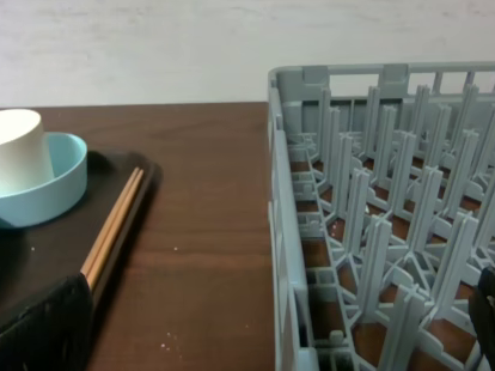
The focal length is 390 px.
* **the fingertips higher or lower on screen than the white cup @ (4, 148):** lower
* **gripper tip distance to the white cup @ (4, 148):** 32cm
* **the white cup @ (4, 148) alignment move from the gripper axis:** left 23cm / down 5cm
